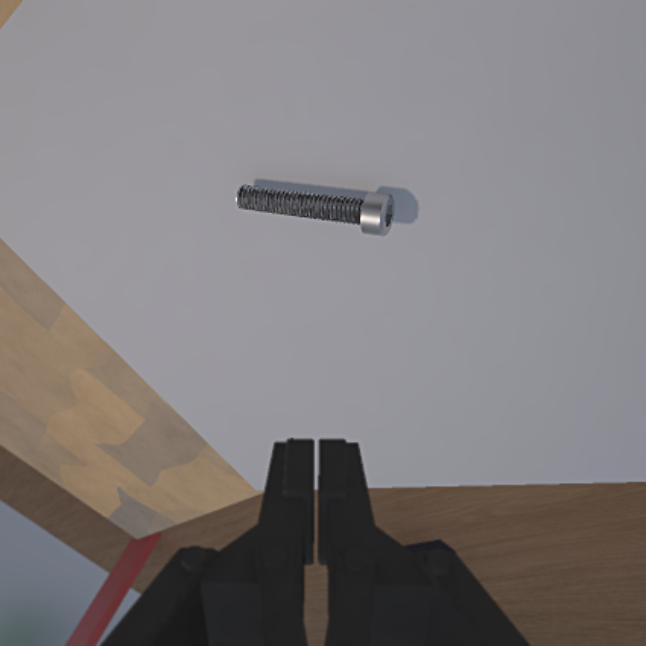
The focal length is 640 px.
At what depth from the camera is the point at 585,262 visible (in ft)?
0.89

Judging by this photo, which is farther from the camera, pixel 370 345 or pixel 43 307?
pixel 43 307

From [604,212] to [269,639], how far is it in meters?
0.21

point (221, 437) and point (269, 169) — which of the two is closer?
point (269, 169)

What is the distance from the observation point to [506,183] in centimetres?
26.0

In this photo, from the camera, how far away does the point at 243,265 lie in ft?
1.17

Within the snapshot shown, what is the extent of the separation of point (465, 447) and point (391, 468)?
0.07 meters

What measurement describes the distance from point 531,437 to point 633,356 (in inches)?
3.39

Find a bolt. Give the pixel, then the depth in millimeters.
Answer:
(323, 205), 287 millimeters

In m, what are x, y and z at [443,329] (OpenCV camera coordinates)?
(0.061, 0.003, 0.331)

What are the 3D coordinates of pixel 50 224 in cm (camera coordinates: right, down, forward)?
(-17.2, -6.3, 39.8)

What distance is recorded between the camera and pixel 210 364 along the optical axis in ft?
1.45

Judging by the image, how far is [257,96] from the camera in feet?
0.90

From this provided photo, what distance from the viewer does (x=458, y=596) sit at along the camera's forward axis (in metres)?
0.11

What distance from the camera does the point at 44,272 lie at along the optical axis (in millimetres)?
442

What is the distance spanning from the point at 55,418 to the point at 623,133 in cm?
57.0

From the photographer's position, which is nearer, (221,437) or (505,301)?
(505,301)

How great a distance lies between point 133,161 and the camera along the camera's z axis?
332mm
